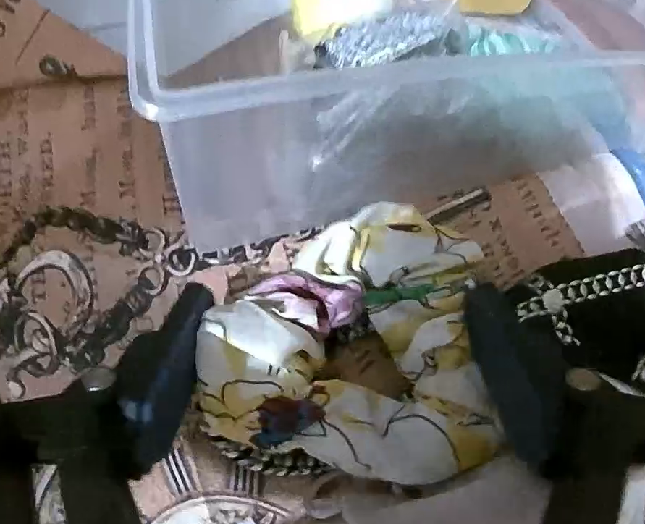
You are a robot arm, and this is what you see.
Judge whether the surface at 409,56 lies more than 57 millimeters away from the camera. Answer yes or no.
Yes

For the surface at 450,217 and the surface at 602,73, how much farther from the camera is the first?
44 millimeters

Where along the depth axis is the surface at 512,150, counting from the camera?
150 millimeters

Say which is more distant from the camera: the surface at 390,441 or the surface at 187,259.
The surface at 187,259

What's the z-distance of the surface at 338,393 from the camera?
108 millimeters

